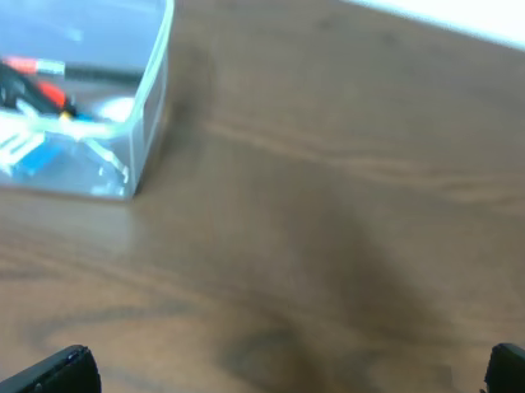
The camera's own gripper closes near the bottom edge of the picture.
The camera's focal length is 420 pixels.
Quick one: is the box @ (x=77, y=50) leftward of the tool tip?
Yes.

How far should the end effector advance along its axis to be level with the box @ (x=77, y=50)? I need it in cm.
37.6 cm.

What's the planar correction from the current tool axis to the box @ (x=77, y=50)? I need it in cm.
Left by 21.1 cm and up by 6.2 cm.

